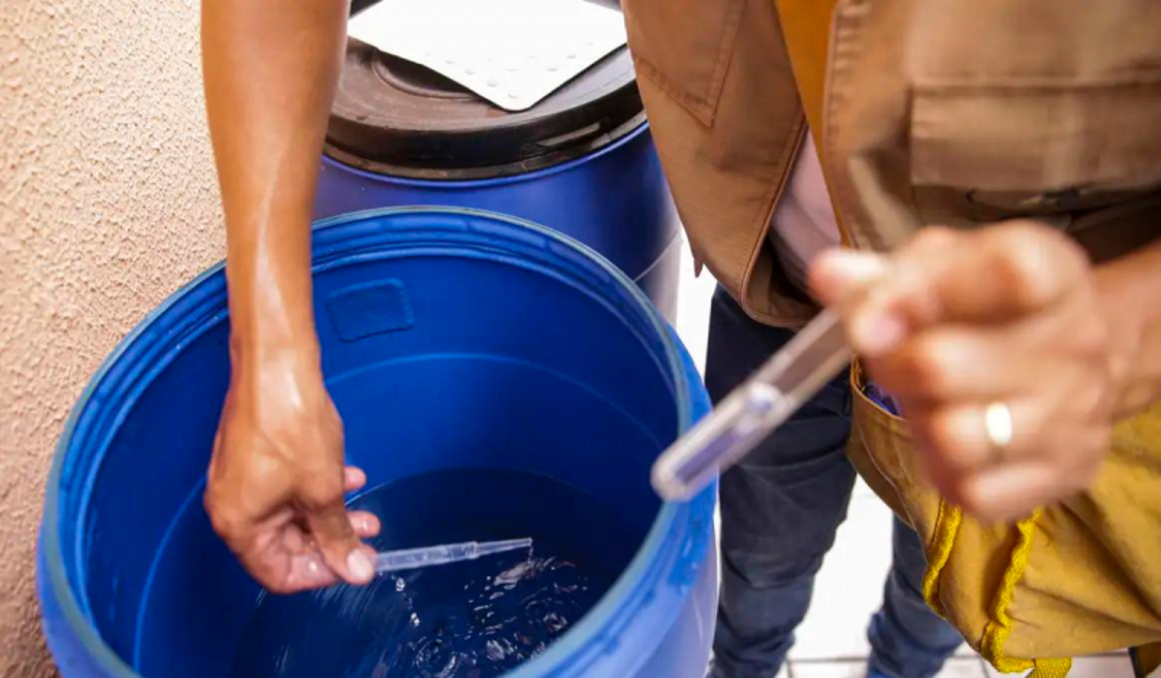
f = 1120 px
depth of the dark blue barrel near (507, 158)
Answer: 1630 millimeters
